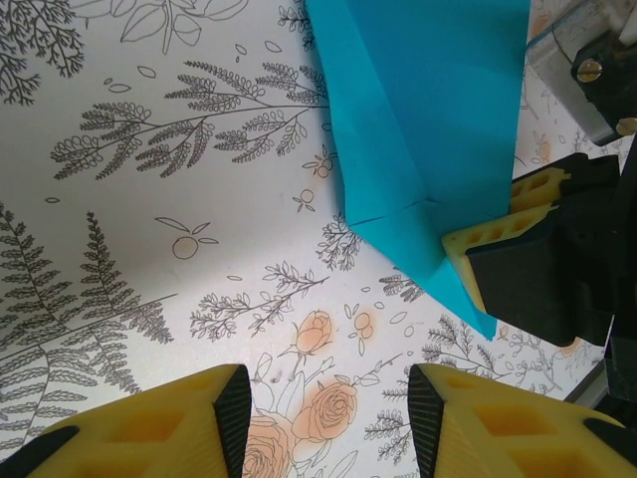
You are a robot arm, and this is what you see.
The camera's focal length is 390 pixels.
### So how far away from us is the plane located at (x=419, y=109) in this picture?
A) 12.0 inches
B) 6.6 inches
B

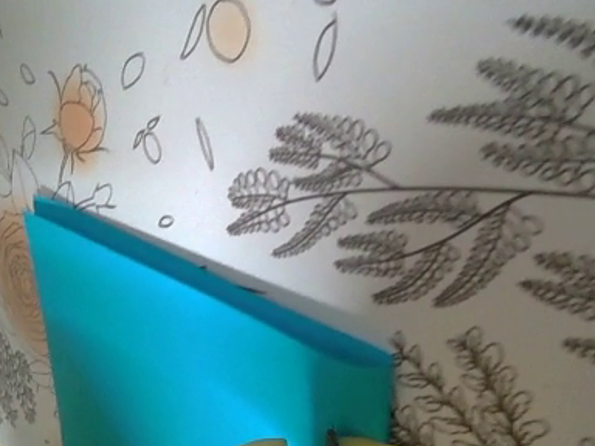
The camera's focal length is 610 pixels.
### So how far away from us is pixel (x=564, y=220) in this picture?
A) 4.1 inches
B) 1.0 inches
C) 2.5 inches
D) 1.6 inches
C

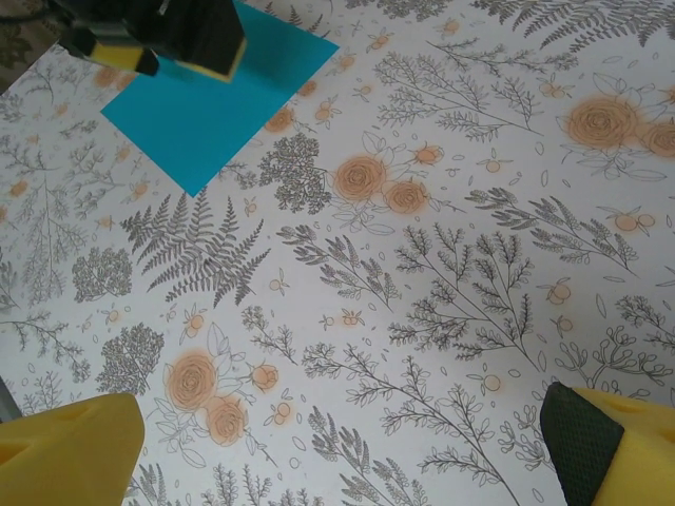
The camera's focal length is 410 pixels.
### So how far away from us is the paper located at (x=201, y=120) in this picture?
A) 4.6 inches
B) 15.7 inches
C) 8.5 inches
B

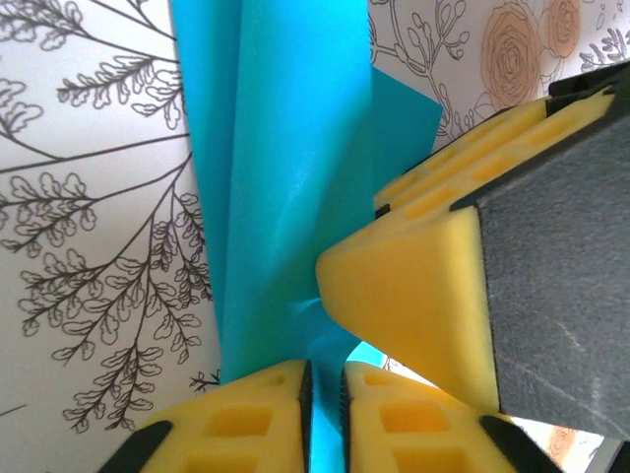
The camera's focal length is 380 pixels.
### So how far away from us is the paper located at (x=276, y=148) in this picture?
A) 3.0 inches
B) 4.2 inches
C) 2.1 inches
A

